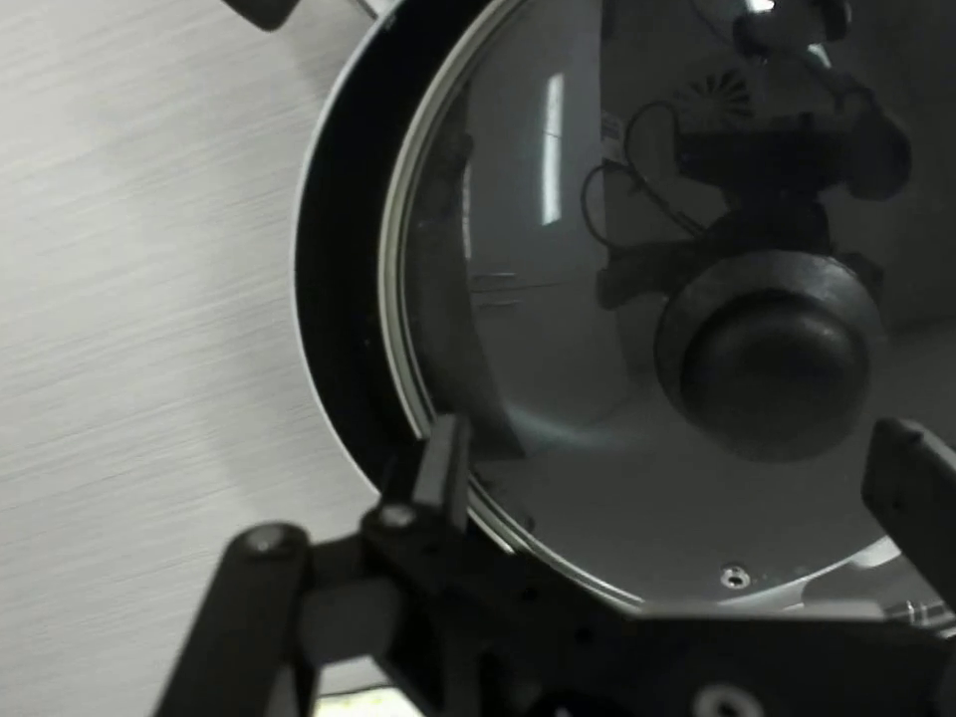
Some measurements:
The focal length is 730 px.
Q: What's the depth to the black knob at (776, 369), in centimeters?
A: Around 17.6 cm
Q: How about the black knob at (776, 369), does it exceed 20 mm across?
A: Yes
